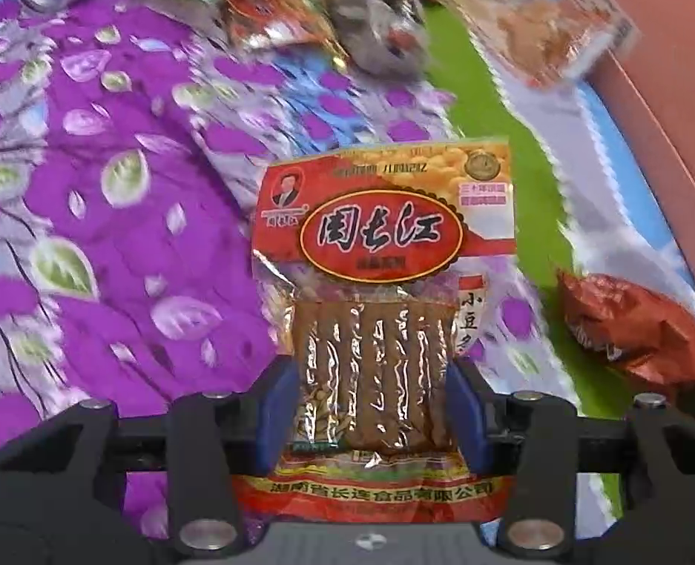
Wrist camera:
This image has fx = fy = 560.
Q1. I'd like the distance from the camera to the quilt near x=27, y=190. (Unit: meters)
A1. The estimated depth of the quilt near x=27, y=190 from the camera is 0.197 meters.

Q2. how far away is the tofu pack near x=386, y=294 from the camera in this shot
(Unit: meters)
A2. From the lens, the tofu pack near x=386, y=294 is about 0.169 meters away.

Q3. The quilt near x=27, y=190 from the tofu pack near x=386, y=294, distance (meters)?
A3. distance from the quilt near x=27, y=190 to the tofu pack near x=386, y=294 is roughly 0.150 meters

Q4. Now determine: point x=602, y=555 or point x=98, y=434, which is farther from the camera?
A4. Comparing point x=98, y=434 and point x=602, y=555, the more distant object is point x=98, y=434.

